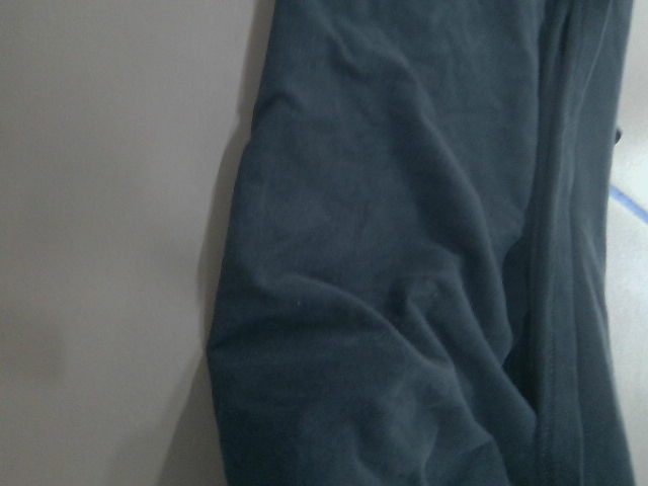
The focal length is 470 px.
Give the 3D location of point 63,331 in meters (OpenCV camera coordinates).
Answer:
(-0.100, 0.033, 0.180)

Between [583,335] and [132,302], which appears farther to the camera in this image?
[583,335]

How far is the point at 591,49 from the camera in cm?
33.9

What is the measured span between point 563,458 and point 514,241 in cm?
13.0

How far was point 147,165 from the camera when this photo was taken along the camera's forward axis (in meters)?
0.195

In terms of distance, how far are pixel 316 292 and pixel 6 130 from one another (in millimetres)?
132

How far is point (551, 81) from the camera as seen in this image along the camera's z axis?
12.79 inches

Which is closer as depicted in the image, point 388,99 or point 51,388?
point 51,388

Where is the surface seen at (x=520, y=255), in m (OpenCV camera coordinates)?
(0.125, 0.006, 0.299)

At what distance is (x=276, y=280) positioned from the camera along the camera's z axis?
0.674 feet

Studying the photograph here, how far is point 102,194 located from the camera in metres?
0.187

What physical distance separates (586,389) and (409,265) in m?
0.153

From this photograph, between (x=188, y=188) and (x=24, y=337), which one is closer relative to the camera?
(x=24, y=337)

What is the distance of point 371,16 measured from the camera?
0.243 metres

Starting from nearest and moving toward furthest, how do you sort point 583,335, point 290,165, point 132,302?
point 132,302 → point 290,165 → point 583,335

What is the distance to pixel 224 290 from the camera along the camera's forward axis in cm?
20.6

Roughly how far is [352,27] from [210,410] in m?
0.196

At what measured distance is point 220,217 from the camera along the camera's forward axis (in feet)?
0.688

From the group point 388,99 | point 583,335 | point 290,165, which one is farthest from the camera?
point 583,335

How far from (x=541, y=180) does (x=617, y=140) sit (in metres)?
0.147

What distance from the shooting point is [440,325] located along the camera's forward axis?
0.242m

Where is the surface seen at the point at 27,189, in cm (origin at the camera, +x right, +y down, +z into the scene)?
(-10.9, -2.1, 17.3)

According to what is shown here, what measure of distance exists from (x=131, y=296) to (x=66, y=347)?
0.098ft
